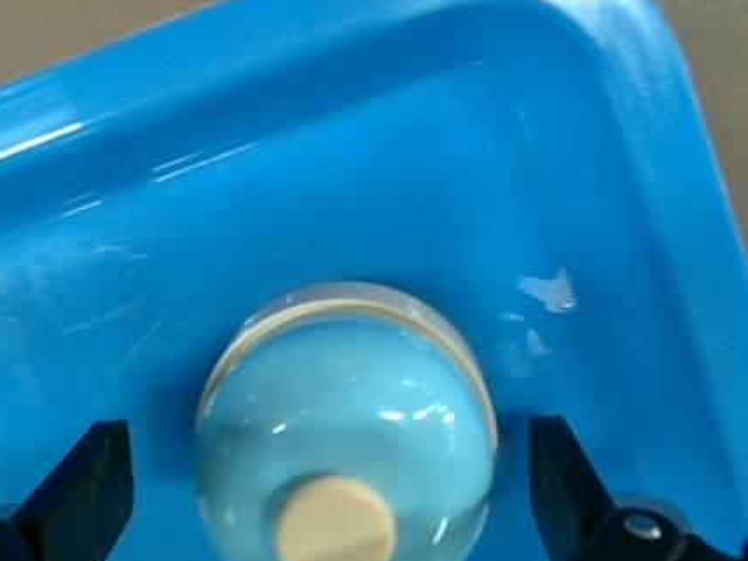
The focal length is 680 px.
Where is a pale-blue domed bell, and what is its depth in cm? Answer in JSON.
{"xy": [345, 453], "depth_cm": 11.7}
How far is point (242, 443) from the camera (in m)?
0.12
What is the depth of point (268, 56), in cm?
11.2
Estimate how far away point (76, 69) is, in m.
0.11
